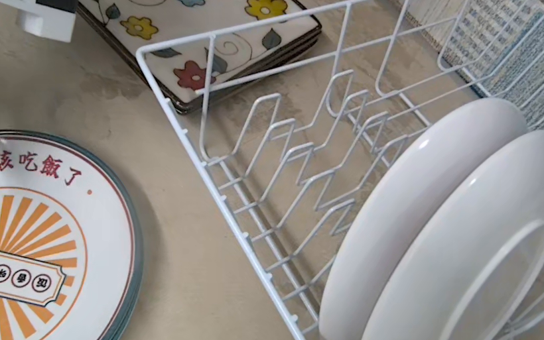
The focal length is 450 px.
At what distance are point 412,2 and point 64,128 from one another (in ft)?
1.64

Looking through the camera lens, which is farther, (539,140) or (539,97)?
(539,97)

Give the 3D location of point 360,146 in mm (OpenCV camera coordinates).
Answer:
(94, -23, 481)

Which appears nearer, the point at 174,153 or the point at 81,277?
the point at 81,277

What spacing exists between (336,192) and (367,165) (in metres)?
0.05

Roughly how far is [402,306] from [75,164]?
27.1cm

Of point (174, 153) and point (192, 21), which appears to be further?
point (192, 21)

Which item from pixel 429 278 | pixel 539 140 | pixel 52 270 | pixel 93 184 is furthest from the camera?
pixel 93 184

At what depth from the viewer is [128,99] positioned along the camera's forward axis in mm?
441

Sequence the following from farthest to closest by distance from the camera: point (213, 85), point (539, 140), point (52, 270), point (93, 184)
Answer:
point (213, 85) → point (93, 184) → point (52, 270) → point (539, 140)

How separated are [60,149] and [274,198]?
0.621 ft

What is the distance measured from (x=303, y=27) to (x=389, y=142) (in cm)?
15.4

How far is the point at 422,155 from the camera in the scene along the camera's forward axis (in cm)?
24.1

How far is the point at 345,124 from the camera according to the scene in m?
0.49

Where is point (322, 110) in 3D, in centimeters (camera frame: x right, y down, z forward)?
(5.5, -6.2, 49.9)

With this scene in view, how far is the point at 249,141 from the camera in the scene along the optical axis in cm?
45.0

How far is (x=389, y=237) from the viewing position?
0.772ft

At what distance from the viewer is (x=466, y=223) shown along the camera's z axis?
22.9cm

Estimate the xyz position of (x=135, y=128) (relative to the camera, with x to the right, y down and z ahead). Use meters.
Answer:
(-0.132, -0.037, 0.426)

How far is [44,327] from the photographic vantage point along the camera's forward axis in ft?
1.01

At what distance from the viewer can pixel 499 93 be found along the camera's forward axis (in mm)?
566

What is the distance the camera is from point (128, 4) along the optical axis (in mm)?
462

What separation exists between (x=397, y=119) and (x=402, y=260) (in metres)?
0.31
